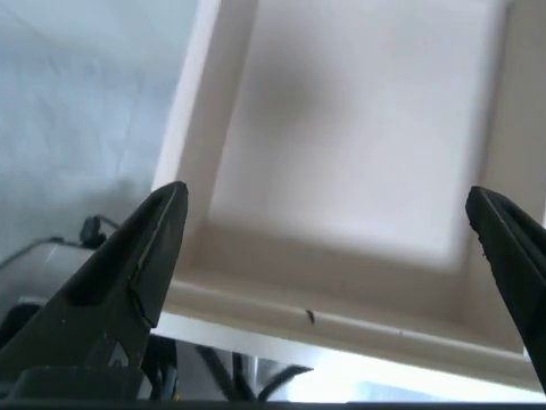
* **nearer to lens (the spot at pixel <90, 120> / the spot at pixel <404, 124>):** The spot at pixel <404, 124>
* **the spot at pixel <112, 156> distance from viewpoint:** 843 millimetres
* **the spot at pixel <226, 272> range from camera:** 447 millimetres
